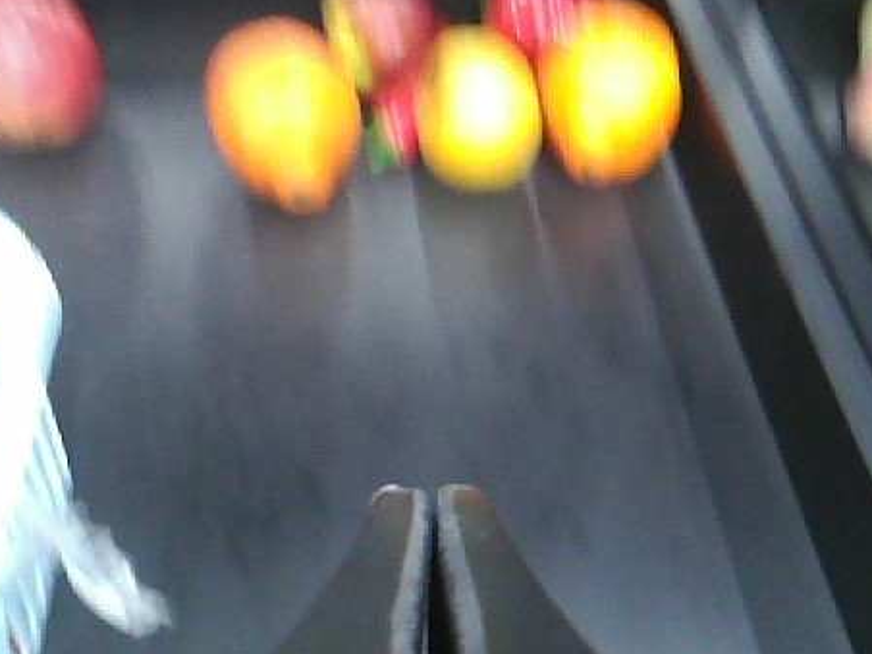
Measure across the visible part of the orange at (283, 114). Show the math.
Actual span: about 9.3 cm
Edges: (222, 153), (349, 75)
Apparent span = sqrt((349 - 222)^2 + (153 - 75)^2) = 149 px
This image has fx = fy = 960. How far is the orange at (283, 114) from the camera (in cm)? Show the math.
Distance from the camera = focal length * actual span / apparent span = 960 * 9.3 / 149 = 59.9 cm
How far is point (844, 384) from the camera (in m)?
0.48
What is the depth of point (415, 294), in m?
0.59
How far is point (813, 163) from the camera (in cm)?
58.3
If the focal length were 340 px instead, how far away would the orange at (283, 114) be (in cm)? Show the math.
Distance from the camera = focal length * actual span / apparent span = 340 * 9.3 / 149 = 21.2 cm
